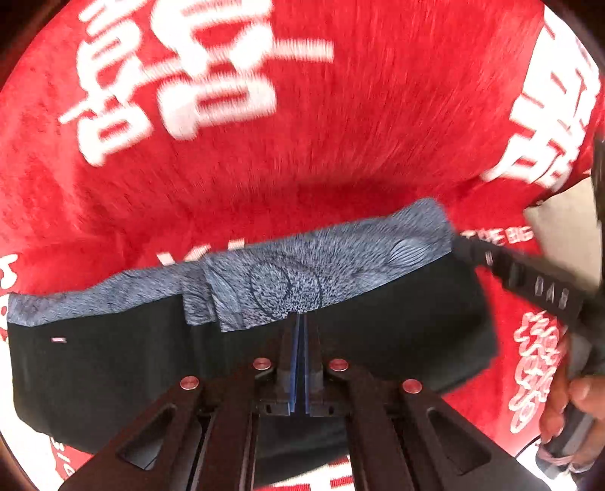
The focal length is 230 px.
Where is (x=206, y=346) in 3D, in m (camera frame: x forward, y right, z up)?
(0.153, -0.072, -0.065)

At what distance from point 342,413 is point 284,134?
157 millimetres

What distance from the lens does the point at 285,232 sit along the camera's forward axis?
0.217 meters

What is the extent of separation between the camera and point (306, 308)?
16.1 cm

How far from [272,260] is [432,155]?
16.6 cm

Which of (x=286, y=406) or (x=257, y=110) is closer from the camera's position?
(x=286, y=406)

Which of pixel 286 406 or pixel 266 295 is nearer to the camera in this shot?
pixel 286 406

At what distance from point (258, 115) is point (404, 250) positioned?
0.472 ft

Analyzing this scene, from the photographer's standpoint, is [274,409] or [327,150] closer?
[274,409]

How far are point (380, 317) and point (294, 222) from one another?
0.115 m

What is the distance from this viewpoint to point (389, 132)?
0.146 m

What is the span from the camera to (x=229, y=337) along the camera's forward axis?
15.5 cm

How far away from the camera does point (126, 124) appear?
0.327ft

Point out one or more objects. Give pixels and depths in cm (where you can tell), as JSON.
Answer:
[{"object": "red blanket", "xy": [340, 132], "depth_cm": 14.4}, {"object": "folded pants", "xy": [397, 340], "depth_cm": 15.3}, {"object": "blue-grey patterned waistband", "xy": [340, 261], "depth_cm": 17.0}, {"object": "beige cushion", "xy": [560, 234]}]

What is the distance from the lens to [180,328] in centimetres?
15.9

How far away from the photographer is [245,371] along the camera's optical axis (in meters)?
0.075

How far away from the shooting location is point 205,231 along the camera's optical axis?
0.220 metres

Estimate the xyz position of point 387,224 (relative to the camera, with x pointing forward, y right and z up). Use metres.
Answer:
(0.183, 0.068, 0.028)
